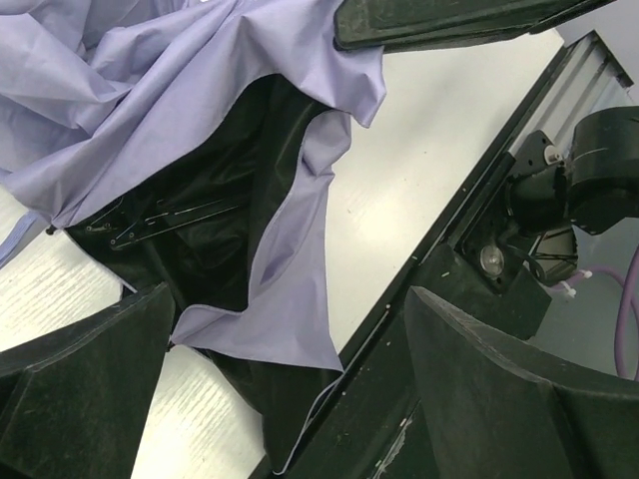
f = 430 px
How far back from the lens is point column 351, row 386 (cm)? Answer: 34.8
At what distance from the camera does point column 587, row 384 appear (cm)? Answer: 6.6
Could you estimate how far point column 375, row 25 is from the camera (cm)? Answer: 15.3
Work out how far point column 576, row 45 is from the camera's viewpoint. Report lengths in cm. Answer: 58.1
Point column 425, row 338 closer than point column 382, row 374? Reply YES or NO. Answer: YES
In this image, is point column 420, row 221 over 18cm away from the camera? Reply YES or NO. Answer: YES
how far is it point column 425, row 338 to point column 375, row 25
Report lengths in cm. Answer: 10.8
